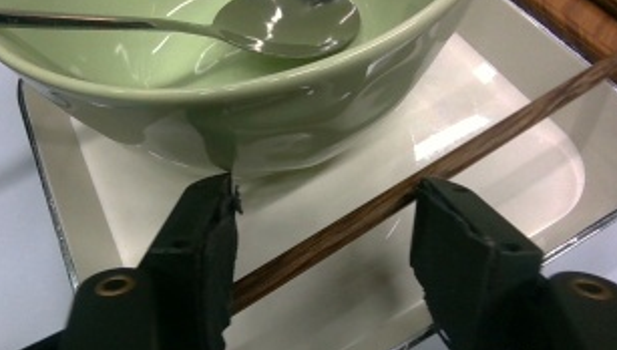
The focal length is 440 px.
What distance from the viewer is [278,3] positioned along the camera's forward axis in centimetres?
13.9

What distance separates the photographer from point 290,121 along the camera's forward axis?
0.266 ft

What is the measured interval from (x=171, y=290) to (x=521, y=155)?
0.110 meters

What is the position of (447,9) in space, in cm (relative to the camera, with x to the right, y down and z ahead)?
(2.3, -2.7, 7.4)

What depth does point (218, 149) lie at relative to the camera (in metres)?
0.089

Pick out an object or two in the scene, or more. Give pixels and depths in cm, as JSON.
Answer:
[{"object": "pale green bowl", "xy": [212, 67], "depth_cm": 14.7}, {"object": "metal spoon", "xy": [286, 19], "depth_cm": 13.7}, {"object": "brown chopstick", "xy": [503, 131], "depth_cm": 10.1}, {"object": "small square metal tray", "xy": [563, 157], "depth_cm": 13.2}]

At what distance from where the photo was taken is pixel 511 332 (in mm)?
70

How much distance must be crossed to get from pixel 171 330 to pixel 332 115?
1.89 inches

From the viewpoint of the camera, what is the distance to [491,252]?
0.067 meters

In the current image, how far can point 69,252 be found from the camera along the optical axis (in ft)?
0.352

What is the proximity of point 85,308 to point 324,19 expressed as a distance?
11.4 centimetres

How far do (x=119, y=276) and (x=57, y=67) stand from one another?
0.065 meters

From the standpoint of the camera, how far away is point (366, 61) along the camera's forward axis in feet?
0.232

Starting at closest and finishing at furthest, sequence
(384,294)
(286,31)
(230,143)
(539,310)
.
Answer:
1. (539,310)
2. (230,143)
3. (384,294)
4. (286,31)

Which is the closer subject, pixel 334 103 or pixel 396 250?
pixel 334 103

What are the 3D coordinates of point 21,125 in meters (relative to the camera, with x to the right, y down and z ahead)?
(-0.107, -0.018, 0.155)

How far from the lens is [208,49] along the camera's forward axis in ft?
0.495

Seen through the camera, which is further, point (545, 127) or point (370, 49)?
point (545, 127)
